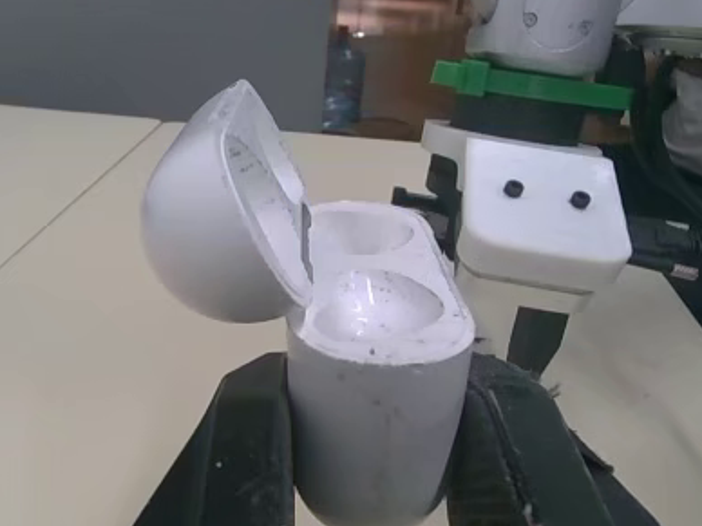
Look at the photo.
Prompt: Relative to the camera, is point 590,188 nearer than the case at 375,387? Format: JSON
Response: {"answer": false}

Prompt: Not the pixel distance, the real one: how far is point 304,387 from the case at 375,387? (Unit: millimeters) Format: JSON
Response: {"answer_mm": 8}

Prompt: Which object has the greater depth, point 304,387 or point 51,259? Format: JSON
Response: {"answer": "point 51,259"}

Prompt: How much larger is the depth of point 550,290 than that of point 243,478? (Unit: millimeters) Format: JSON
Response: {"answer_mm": 145}

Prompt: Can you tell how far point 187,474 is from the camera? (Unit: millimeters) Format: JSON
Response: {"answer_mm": 66}

